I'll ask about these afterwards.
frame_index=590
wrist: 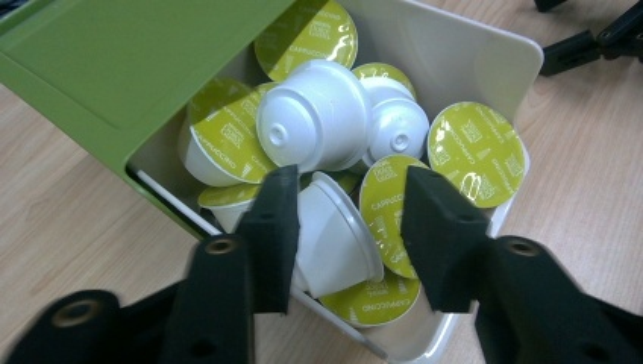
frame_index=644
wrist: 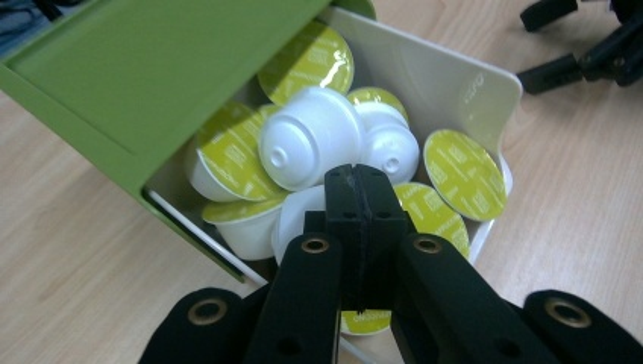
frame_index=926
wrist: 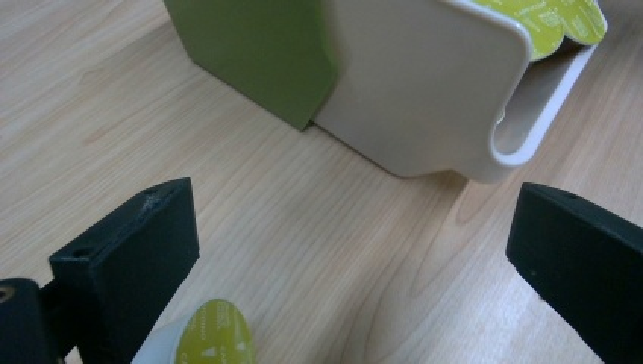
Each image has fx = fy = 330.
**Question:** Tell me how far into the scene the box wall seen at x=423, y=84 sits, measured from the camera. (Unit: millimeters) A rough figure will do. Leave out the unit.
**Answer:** 131

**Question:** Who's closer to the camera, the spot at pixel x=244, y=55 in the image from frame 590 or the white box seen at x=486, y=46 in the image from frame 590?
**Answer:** white box seen at x=486, y=46 in the image from frame 590

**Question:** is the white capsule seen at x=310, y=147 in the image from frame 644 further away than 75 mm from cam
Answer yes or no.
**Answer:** yes

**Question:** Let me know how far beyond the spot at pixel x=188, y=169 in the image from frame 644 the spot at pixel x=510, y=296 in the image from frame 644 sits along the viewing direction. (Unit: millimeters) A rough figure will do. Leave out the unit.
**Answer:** 51

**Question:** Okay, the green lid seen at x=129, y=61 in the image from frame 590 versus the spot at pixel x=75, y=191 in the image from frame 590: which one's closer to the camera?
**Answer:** green lid seen at x=129, y=61 in the image from frame 590

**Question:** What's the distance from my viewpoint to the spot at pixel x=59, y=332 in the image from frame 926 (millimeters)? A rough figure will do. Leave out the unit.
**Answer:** 55

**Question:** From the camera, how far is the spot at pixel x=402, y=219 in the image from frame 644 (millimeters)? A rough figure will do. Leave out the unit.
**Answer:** 82

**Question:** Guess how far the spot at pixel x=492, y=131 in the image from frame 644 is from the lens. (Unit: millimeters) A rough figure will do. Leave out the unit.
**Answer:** 173

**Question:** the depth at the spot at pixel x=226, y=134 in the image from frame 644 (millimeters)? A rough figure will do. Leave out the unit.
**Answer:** 157

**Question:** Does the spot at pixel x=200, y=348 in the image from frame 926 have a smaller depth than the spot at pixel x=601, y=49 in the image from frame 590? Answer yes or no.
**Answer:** yes

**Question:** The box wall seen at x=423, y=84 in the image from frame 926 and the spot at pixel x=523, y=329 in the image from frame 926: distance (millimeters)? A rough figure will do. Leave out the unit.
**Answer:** 125

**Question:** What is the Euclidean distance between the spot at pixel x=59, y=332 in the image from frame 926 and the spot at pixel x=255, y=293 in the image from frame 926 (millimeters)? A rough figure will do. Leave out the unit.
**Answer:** 118

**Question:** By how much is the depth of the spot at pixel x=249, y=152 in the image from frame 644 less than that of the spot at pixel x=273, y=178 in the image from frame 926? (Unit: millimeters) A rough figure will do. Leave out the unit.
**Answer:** 40

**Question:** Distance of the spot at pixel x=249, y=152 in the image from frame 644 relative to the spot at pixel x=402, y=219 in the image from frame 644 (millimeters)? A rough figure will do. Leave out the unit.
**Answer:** 101

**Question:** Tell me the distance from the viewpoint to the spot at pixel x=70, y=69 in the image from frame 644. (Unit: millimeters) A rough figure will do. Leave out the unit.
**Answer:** 160

